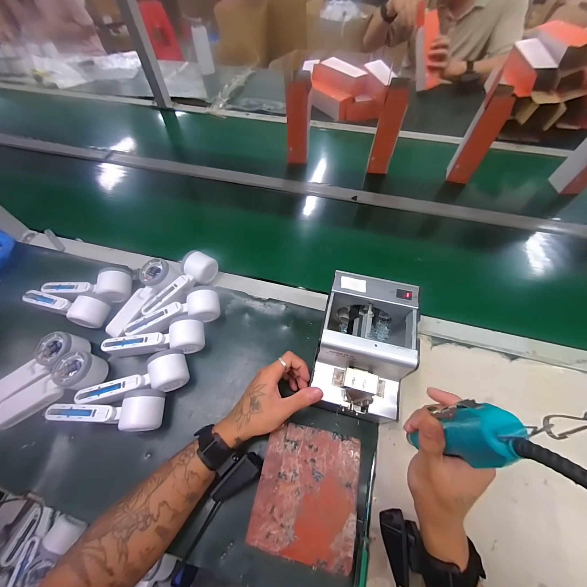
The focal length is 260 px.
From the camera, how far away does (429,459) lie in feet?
0.84

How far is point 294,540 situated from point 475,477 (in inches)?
8.81

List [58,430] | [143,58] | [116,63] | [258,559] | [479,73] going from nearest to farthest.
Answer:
[258,559]
[58,430]
[143,58]
[479,73]
[116,63]

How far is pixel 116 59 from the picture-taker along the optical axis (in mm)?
1100

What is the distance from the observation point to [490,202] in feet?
3.39

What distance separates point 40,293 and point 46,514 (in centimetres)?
46.4

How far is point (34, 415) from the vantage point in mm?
405

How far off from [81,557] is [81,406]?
18.4 cm

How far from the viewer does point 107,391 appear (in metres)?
0.41

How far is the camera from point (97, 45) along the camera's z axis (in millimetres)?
1418

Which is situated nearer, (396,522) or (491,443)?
(491,443)

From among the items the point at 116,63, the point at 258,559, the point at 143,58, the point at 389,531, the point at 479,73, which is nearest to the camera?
the point at 389,531

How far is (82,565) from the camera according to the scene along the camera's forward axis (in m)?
0.28

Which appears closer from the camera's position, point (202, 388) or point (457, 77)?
point (202, 388)

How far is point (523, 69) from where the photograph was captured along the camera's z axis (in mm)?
745

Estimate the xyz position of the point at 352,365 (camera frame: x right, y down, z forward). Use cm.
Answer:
(8.7, 10.8, 38.8)

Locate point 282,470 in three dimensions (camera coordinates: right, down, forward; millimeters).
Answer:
(-15, 243, 353)

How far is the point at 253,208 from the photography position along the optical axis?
1.36 m

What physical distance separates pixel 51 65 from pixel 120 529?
165.0cm

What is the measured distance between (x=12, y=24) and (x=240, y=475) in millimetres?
2139

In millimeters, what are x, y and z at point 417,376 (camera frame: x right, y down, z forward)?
(217, 144, 457)

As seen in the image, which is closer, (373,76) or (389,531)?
(389,531)

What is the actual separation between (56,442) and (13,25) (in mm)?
1953
